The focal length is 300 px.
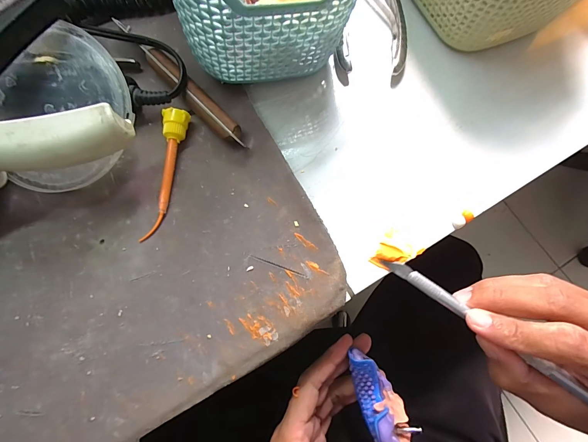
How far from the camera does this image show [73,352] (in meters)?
0.17

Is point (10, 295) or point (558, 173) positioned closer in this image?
point (10, 295)

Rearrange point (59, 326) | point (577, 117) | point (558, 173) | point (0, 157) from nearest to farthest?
point (0, 157) → point (59, 326) → point (577, 117) → point (558, 173)

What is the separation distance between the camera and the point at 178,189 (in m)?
0.20

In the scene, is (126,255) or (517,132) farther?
(517,132)

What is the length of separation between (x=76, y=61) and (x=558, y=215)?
1.27 meters

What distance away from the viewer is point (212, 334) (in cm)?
17.8

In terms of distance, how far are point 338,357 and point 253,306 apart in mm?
86

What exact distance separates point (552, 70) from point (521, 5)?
0.07 meters

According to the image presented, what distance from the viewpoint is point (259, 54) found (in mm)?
185

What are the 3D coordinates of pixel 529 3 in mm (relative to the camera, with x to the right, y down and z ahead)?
(150, -138, 191)

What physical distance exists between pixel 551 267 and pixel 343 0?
1135 millimetres

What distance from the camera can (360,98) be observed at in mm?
227

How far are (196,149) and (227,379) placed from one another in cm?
15.0

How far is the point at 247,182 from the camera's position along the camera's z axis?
204 millimetres

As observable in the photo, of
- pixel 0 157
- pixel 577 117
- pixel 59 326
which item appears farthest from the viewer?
pixel 577 117

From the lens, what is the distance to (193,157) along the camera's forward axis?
8.20 inches

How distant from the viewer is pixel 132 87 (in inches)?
7.81

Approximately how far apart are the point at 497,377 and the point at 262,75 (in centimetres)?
24.1

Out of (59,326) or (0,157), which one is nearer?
(0,157)

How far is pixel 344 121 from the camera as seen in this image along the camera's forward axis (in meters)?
0.22

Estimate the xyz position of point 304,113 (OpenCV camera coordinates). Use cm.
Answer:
(0.8, -8.0, 22.3)

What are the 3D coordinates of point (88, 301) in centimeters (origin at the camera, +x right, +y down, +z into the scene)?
(-12.5, 4.9, 18.1)
